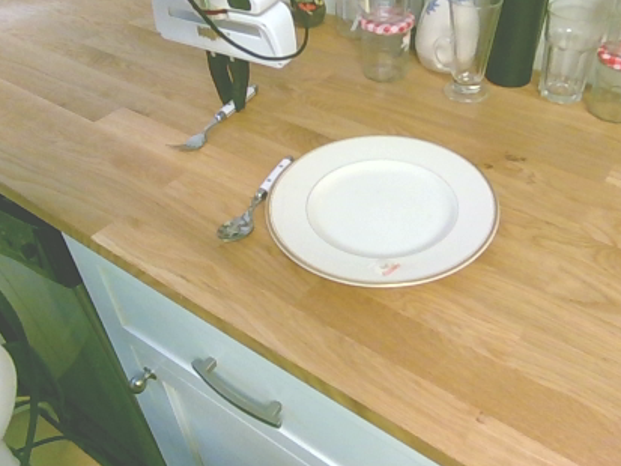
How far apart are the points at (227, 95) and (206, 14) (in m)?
0.136
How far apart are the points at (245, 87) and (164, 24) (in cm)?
13.1
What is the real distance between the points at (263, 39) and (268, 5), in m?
0.047
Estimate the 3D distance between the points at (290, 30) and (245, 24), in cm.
5.5
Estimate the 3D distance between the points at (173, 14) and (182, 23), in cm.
1.7
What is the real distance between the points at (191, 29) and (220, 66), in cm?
6.0
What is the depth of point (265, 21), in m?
0.696
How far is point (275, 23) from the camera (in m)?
0.706
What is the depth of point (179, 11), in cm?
75.9
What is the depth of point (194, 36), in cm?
77.3
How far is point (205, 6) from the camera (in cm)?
69.9
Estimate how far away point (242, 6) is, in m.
0.685
